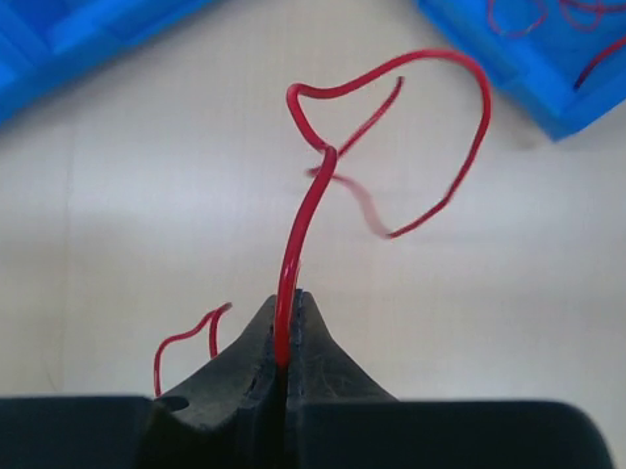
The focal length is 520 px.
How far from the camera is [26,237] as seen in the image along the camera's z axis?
346 mm

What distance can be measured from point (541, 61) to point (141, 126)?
0.792 ft

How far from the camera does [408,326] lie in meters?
0.33

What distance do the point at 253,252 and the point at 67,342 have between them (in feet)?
0.46

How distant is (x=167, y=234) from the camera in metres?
0.34

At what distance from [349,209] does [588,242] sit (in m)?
0.15

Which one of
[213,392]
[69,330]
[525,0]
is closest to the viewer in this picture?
[213,392]

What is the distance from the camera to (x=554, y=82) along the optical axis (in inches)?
10.50

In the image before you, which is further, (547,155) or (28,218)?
(28,218)

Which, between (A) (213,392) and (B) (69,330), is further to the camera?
(B) (69,330)

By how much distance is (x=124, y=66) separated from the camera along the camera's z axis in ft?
1.11

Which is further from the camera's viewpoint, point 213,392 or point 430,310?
point 430,310

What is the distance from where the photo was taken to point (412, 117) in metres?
0.32

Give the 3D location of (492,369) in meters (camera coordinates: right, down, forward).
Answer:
(0.111, 0.084, 0.321)

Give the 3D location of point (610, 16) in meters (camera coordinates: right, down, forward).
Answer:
(0.177, -0.129, 0.307)

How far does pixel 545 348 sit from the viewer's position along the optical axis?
31.8cm

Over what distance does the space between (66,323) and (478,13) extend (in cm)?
31.5

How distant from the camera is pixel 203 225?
33.6 centimetres

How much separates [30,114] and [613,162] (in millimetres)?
374

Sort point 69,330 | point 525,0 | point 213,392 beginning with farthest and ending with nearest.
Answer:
point 69,330
point 525,0
point 213,392

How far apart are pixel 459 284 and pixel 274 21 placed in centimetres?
20.3

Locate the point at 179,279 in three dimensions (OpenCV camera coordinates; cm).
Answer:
(-8.7, 2.9, 33.8)

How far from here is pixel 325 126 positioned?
1.075ft
